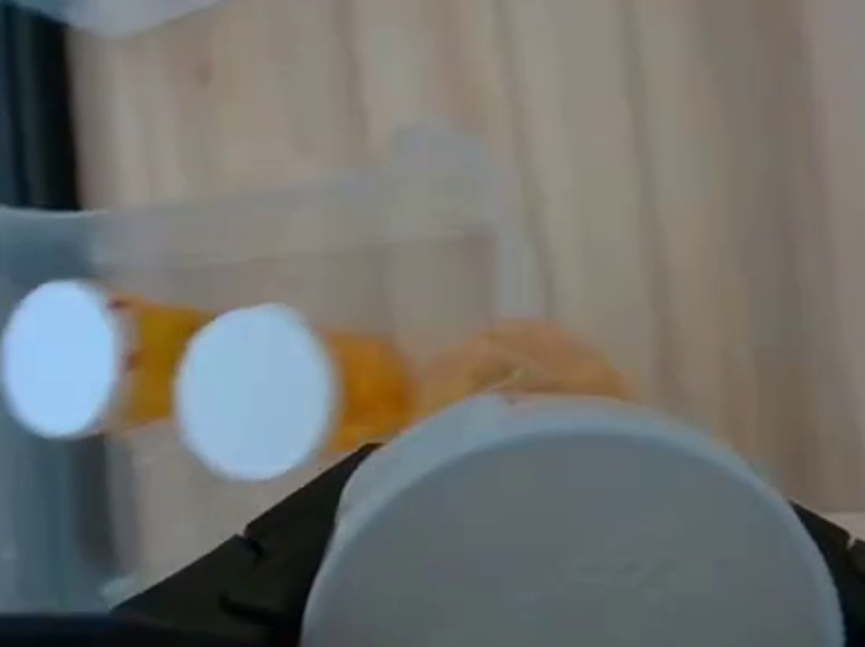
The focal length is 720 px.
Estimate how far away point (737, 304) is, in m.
0.228
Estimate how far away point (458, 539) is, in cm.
6.4
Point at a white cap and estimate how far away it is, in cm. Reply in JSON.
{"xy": [258, 380], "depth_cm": 19.5}
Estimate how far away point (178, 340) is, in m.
0.230
